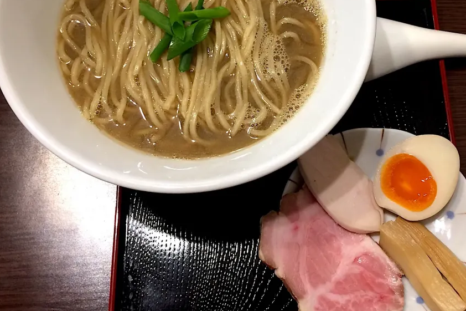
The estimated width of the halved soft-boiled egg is 0.050 metres.
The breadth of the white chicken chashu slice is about 0.034 metres.
